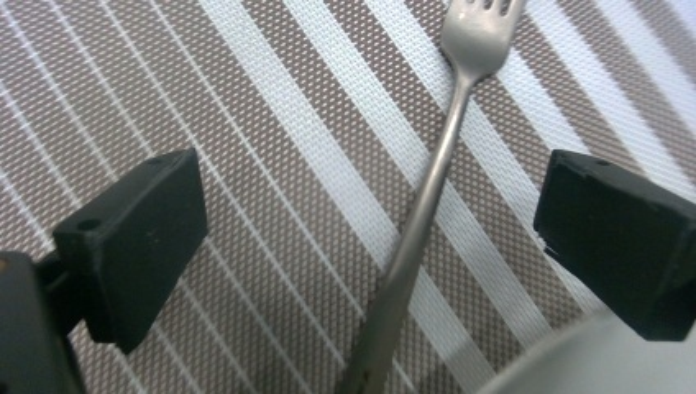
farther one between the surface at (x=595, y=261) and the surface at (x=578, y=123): The surface at (x=578, y=123).
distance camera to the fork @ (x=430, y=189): 0.107 m.
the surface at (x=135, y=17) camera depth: 0.109 m.
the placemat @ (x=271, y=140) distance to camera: 0.108 m.
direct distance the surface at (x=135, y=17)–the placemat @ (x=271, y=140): 0.057 m.
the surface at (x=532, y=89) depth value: 0.116 m.
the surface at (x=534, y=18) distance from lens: 0.118 m.
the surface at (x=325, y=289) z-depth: 0.105 m.
